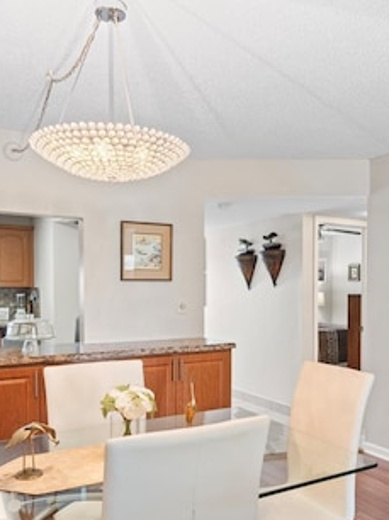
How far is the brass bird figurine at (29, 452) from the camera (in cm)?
171.7
